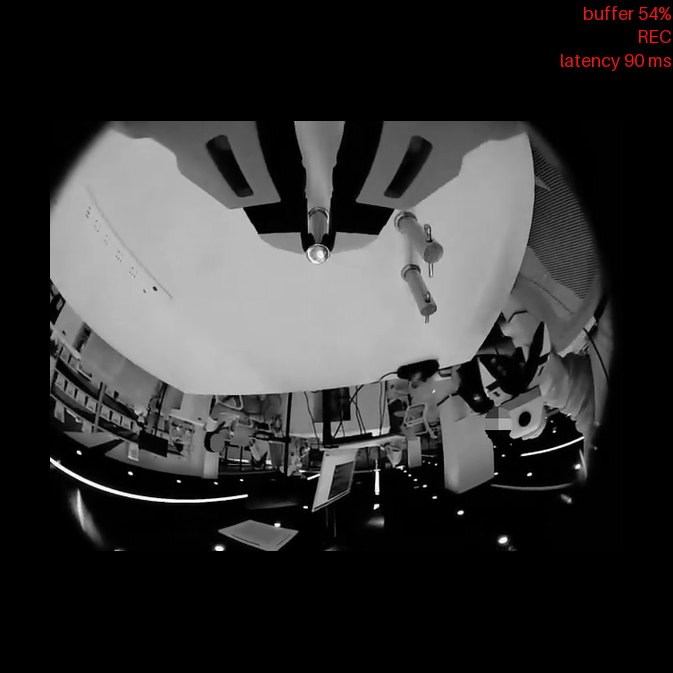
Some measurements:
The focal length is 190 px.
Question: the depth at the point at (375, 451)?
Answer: 174.8 inches

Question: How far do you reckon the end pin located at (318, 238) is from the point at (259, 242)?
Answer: 4.3 inches

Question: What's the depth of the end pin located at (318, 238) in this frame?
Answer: 4.0 inches

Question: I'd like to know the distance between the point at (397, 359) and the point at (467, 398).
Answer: 36.9 inches

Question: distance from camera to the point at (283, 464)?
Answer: 54.7 inches

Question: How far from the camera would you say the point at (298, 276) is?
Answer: 8.6 inches

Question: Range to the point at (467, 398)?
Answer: 34.9 inches

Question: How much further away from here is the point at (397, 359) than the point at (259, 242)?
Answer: 8.8 inches

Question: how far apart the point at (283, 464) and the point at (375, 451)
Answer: 161.4 inches

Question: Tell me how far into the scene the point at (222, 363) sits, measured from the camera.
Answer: 16.4 inches

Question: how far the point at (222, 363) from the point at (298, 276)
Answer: 13.0 inches

